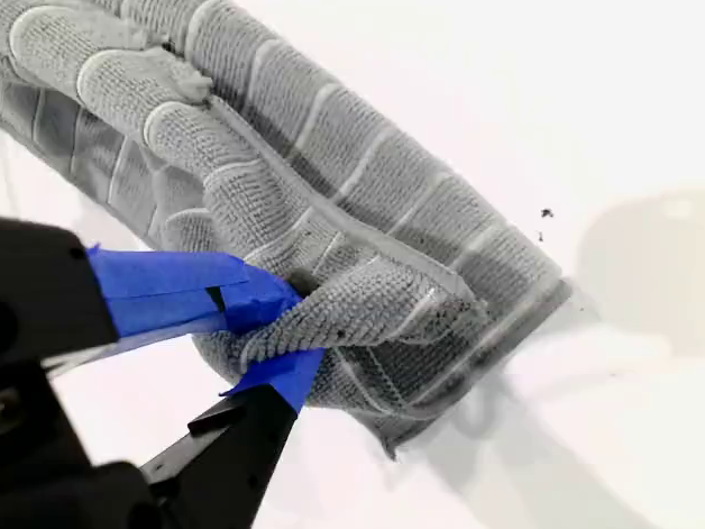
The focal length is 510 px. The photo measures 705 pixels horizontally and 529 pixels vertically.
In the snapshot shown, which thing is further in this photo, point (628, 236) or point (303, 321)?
point (628, 236)

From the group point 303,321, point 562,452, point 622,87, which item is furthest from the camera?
point 562,452

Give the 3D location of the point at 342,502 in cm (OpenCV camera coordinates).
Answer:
(-0.5, 11.5, 24.6)

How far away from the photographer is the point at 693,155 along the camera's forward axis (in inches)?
6.07

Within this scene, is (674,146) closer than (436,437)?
Yes

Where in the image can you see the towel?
(332, 143)

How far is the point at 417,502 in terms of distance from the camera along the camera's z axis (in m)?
0.227

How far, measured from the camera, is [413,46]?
16.9 centimetres

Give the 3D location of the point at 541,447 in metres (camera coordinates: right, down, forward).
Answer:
(0.074, 0.072, 0.200)

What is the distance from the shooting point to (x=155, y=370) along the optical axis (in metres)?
0.282

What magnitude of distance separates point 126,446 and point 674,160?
1.039 feet

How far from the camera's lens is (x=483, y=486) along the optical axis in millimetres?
213

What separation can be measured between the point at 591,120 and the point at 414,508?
0.176 meters

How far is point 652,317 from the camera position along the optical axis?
0.567ft

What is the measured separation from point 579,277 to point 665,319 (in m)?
0.030

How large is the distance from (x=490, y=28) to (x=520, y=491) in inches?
6.89

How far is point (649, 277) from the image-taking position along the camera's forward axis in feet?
0.561

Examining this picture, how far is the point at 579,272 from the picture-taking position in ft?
0.585
